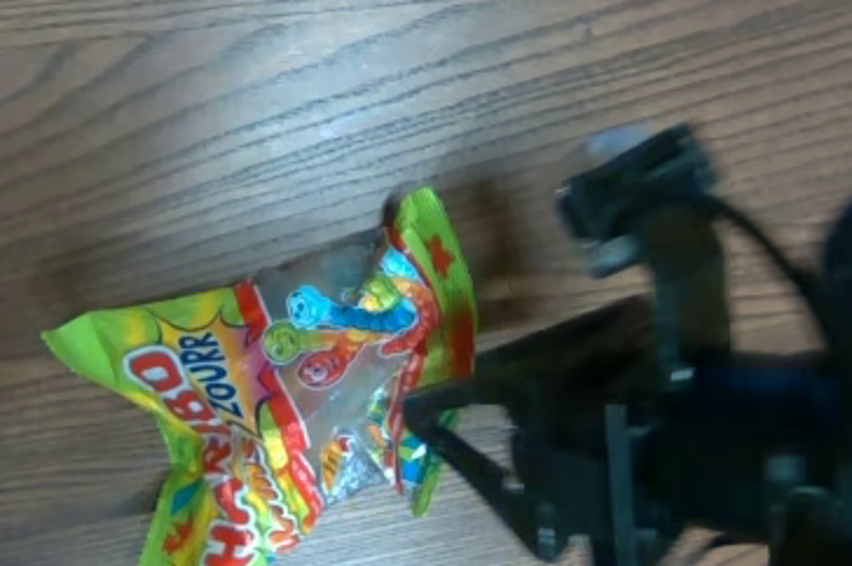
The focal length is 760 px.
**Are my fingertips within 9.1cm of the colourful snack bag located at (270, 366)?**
No

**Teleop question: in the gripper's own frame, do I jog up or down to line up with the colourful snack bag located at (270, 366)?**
Down

